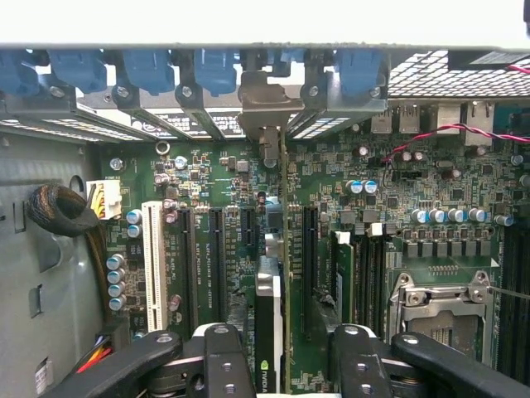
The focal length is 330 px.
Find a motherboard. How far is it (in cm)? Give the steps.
Pixel: (370, 240)
Endpoints: (108, 278), (503, 241)
Apparent size = √((503 − 108)² + (278 − 241)²) = 397 px
True size ≈ 27.2 cm
Distance = focal length × true size / apparent size = 330 × 27.2 / 397 = 22.6 cm
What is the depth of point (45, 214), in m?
0.149
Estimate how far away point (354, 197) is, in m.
0.221
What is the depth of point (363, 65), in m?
0.093
